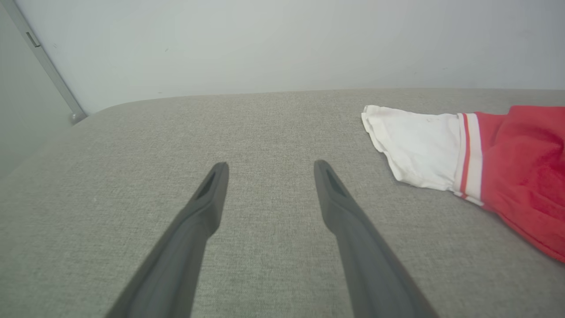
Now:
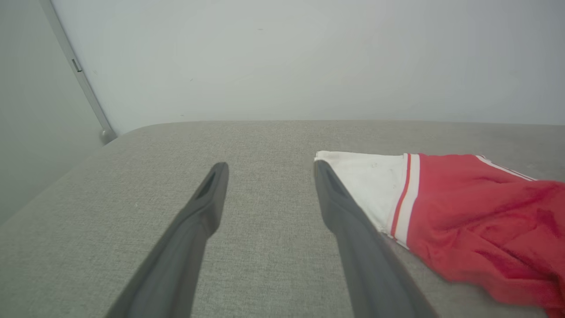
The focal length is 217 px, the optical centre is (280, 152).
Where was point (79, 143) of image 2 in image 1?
[46, 129]
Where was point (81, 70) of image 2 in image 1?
[39, 44]
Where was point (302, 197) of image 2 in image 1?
[300, 181]
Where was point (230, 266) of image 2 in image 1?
[212, 275]
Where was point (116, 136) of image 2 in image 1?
[85, 117]
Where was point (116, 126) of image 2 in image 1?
[87, 108]
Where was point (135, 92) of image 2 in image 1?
[103, 68]
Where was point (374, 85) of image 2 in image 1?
[374, 50]
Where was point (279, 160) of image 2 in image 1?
[270, 136]
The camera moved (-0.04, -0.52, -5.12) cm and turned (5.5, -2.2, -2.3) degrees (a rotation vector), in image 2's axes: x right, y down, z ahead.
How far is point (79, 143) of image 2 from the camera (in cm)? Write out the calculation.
Match in image 1: (46, 129)
Lens distortion: too large to triangulate
Depth ≈ 62.8 cm
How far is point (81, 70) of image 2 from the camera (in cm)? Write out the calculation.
Match in image 1: (39, 44)
Lens distortion: too large to triangulate
Depth ≈ 62.2 cm
